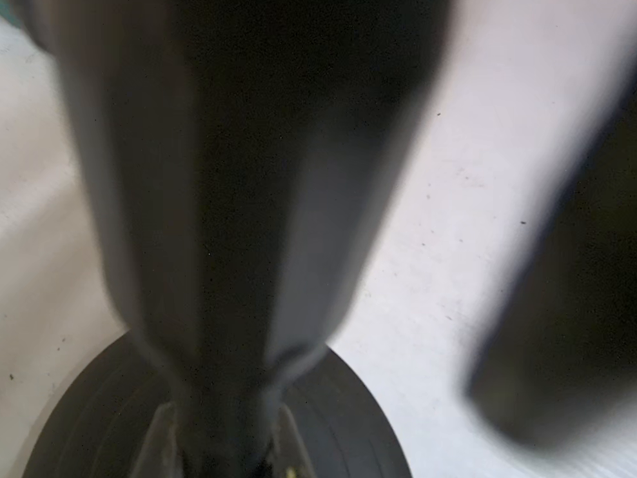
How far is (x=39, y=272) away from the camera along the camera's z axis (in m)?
0.16

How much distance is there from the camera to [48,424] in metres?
0.13

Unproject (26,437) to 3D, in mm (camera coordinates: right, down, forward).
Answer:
(-94, 60, 129)

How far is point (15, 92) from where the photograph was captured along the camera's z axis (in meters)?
0.22

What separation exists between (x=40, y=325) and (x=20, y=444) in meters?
0.04

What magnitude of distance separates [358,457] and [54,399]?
0.10m

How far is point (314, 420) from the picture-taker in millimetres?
150

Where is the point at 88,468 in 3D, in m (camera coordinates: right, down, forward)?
(-0.070, 0.064, 0.125)

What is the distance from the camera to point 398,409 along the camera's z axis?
16.6cm

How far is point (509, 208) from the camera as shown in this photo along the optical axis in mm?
238

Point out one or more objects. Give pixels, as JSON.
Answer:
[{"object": "stand", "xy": [229, 266]}]

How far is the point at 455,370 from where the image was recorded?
7.09 inches

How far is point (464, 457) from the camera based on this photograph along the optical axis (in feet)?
0.53

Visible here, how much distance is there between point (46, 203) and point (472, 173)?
217 millimetres

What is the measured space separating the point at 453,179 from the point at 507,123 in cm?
6.8
